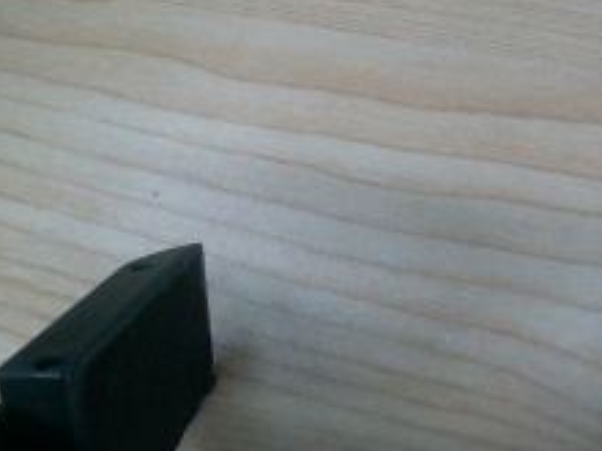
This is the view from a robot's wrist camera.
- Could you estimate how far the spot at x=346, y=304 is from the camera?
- 10.6 cm.
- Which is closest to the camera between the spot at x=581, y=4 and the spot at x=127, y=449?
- I'd say the spot at x=127, y=449.
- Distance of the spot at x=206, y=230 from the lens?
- Looks like 11.8 cm.
